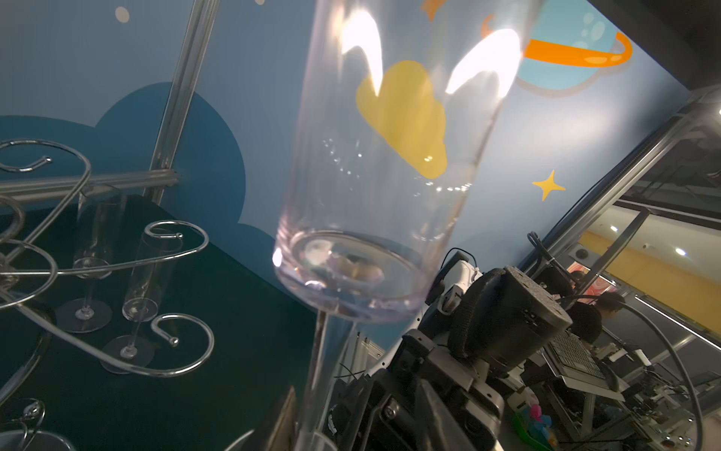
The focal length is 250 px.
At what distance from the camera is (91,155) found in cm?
57.4

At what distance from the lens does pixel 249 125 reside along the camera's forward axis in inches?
27.11

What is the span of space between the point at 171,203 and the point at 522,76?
1.01 m

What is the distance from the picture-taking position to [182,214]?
80.2cm

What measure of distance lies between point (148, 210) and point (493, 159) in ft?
3.08

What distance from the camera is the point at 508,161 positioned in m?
0.64

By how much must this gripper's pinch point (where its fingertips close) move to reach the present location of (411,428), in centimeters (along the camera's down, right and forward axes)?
(4.1, 3.2, 4.8)

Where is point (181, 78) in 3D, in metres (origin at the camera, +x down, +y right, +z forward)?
(-0.412, -0.441, 0.646)

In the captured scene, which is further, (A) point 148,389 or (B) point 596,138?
(B) point 596,138

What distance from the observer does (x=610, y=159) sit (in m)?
0.61

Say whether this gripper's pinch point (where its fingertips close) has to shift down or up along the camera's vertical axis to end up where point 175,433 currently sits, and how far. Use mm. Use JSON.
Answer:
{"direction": "down", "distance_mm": 213}

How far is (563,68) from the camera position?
1.861 ft

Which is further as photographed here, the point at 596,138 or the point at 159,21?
the point at 596,138

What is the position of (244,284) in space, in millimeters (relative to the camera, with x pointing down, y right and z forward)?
(88, -311, 716)

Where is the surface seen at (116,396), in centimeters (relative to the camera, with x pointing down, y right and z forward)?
(20.5, -36.6, 38.6)

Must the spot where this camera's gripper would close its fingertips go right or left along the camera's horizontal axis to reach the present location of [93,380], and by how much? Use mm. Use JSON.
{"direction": "left", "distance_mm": 399}

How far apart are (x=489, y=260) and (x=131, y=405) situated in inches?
32.70

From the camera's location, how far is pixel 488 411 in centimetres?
14.9

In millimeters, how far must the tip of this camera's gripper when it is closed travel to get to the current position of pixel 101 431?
471

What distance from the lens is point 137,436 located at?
14.42 inches

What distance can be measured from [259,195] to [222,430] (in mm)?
544

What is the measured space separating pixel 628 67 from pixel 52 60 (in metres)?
1.12

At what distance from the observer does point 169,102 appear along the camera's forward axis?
0.67m

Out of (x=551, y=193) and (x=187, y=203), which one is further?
(x=187, y=203)

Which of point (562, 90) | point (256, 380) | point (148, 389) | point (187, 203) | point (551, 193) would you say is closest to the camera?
point (148, 389)

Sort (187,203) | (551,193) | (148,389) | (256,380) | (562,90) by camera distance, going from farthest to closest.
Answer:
(187,203) > (551,193) > (562,90) > (256,380) > (148,389)

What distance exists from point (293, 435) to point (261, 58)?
0.78 metres
